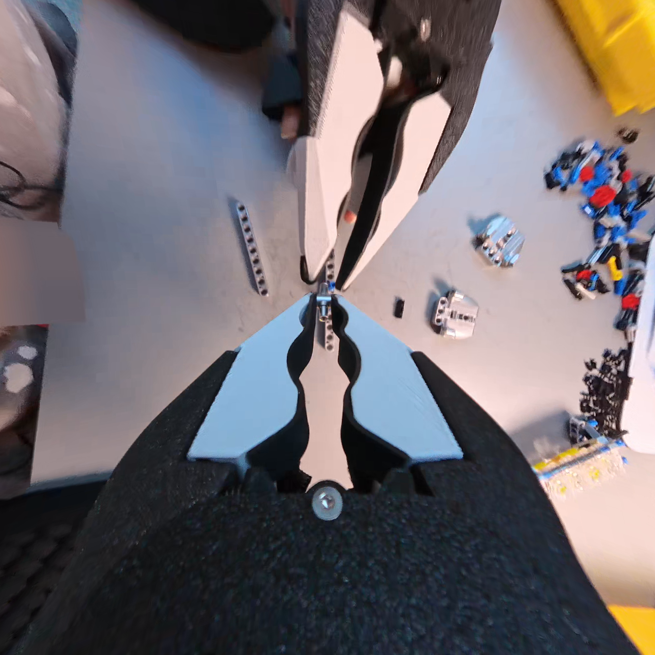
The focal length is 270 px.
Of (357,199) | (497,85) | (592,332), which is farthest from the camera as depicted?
(592,332)

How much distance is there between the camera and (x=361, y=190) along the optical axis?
0.538 feet

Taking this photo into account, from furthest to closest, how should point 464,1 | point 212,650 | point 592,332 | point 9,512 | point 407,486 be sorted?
point 592,332, point 9,512, point 464,1, point 407,486, point 212,650

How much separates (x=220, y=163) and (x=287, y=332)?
0.584 feet

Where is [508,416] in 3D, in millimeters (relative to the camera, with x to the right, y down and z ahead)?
(167, 83, 255)

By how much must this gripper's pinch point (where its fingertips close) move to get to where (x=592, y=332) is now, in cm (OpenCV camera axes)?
(25.4, 1.9, 11.1)

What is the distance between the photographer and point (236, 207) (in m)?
0.213

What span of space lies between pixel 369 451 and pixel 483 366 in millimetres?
223

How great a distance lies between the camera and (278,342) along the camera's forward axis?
101 mm

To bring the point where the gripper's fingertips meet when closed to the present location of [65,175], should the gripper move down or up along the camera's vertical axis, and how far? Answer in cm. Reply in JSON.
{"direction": "up", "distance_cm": 9.7}

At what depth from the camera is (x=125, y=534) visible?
5.1cm

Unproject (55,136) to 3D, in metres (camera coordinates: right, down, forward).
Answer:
(-0.191, -0.134, 0.193)

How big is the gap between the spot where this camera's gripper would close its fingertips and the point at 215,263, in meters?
0.111

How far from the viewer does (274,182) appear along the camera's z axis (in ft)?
0.711

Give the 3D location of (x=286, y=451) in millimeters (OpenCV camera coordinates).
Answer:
(-10, 31, 69)

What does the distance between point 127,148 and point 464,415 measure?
27.1 centimetres

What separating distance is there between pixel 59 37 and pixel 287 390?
32.9 cm

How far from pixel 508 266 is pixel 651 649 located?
0.344 m

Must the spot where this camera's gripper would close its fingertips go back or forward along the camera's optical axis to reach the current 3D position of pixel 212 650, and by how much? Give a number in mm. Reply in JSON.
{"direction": "back", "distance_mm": 116}

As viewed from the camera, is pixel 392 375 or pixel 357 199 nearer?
pixel 392 375

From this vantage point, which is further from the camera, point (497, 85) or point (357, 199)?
point (497, 85)

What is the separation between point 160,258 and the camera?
20.7 centimetres

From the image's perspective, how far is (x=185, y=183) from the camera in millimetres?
207

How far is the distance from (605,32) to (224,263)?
356 millimetres

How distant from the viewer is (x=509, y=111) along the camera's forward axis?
243 mm

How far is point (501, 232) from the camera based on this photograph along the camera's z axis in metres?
0.238

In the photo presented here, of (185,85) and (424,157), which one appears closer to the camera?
(424,157)
